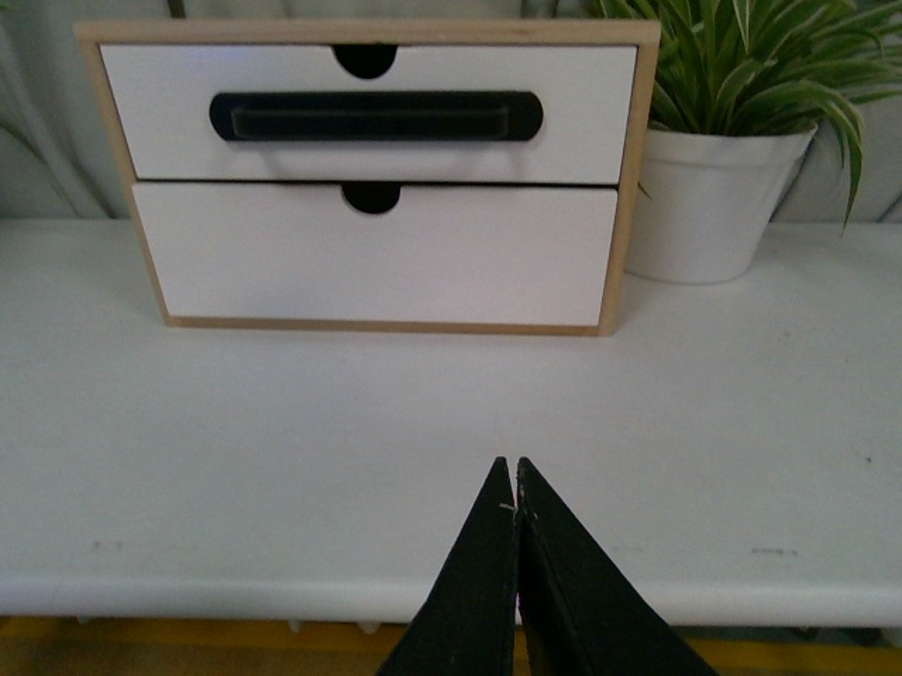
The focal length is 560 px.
Hey, is the hand aimed at the drawer at (515, 257) to within about 3.5 cm? Yes or no?

No

So how far away from us is the drawer at (515, 257) in this picture? Round it.

39 cm

